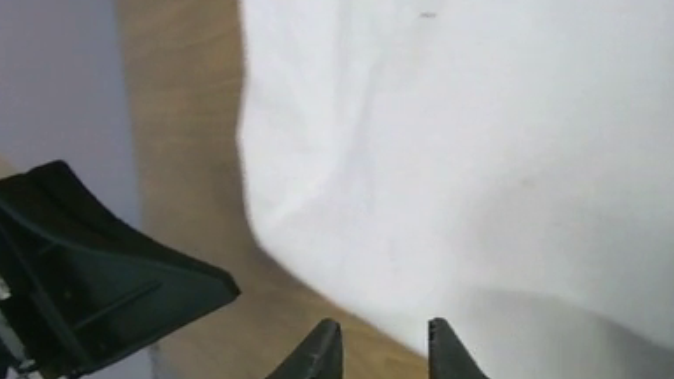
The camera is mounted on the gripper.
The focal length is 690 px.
right shift needed to reach the white cloth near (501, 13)?
=> yes
How far does the TCP still need to travel forward to reach the level of the white cloth in cm?
=> 7.2 centimeters
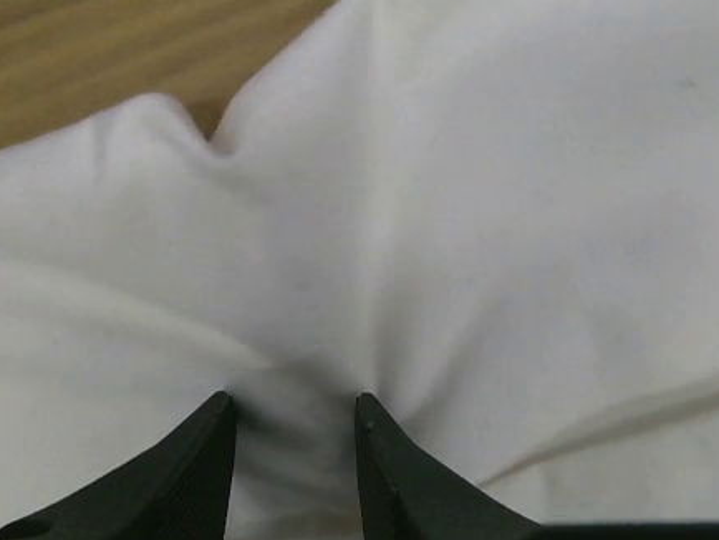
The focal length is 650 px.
right shift needed to reach the white cloth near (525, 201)?
=> yes
How far does the TCP still need to travel forward to reach the level of the white cloth in cm?
=> 2.5 centimeters
